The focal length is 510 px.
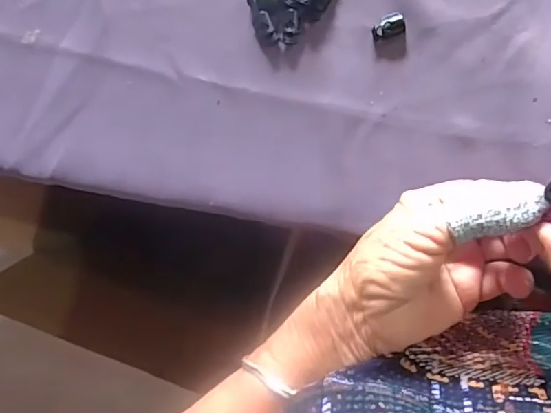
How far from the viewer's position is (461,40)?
30.1 centimetres

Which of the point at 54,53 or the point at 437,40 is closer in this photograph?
the point at 437,40

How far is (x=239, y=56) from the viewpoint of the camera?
33.8 centimetres

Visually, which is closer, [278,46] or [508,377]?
[508,377]

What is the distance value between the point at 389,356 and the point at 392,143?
0.130 metres

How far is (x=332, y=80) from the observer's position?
12.71 inches

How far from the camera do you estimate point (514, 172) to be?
29.2 centimetres

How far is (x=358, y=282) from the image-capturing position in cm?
25.4

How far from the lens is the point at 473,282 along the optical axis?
0.904 feet

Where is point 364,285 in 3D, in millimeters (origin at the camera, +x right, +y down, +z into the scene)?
(45, 39, 252)

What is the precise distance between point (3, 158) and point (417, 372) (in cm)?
30.7

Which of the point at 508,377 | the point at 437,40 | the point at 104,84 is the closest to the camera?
the point at 508,377

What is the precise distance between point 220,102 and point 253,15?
60 mm

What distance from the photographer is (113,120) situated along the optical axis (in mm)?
361

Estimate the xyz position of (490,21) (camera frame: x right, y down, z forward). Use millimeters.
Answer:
(132, -113, 295)

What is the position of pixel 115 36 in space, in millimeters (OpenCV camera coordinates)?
(-104, -114, 357)

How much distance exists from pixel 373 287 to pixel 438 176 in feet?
0.330

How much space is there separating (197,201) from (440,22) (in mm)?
193

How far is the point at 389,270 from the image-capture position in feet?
0.804

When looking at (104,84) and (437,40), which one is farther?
(104,84)

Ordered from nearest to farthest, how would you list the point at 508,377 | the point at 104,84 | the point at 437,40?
the point at 508,377 < the point at 437,40 < the point at 104,84

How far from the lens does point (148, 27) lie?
0.349m

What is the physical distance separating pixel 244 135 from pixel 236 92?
0.093 ft
